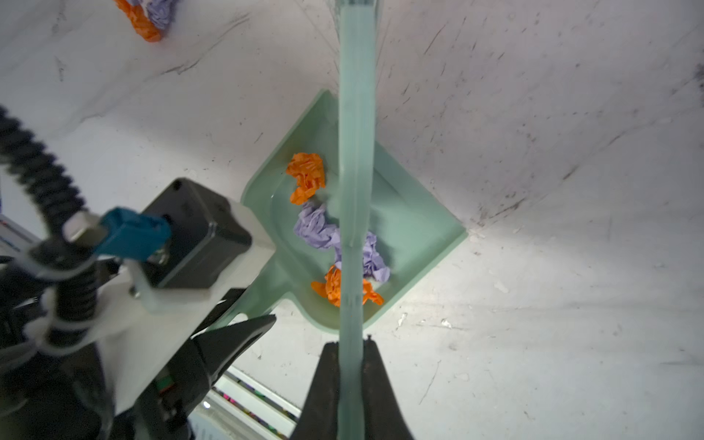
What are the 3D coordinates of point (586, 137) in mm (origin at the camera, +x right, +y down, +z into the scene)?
(143, -42, 148)

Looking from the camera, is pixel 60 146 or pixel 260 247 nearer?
pixel 260 247

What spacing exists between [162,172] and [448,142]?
0.29 meters

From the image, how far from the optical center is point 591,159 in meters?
0.15

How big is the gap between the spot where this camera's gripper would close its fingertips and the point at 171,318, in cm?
7.5

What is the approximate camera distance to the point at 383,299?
0.19 m

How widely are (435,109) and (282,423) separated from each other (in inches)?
12.55

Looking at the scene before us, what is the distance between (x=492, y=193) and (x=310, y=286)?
0.15 metres

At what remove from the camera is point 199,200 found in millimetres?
93

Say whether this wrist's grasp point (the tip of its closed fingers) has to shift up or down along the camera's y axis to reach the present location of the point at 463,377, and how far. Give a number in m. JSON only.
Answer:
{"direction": "down", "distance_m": 0.068}

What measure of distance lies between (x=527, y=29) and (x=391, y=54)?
0.271ft

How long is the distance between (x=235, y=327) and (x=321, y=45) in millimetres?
203

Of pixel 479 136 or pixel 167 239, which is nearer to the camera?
pixel 167 239

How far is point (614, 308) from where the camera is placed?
0.15 m

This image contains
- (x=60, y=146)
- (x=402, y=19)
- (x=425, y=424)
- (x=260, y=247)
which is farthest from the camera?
(x=60, y=146)

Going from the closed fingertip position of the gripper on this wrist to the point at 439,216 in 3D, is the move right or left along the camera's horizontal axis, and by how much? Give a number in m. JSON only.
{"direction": "right", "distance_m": 0.068}

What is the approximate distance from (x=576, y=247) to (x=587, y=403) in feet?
0.33

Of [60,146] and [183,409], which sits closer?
[183,409]

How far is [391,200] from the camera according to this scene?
190mm

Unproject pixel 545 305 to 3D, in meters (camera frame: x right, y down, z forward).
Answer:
(0.133, 0.058, 0.166)

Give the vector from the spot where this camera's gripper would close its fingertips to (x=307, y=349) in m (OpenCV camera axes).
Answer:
(-0.036, 0.070, 0.140)

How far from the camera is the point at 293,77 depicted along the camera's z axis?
20.4 cm

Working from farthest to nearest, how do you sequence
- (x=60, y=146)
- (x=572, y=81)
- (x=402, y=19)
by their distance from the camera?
(x=60, y=146)
(x=402, y=19)
(x=572, y=81)

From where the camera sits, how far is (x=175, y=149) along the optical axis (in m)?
0.26

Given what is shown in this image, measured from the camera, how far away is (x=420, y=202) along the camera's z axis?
184 millimetres

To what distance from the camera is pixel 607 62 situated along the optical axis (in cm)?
14.0

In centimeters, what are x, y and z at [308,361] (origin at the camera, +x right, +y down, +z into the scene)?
(-3.7, 13.3, 23.6)
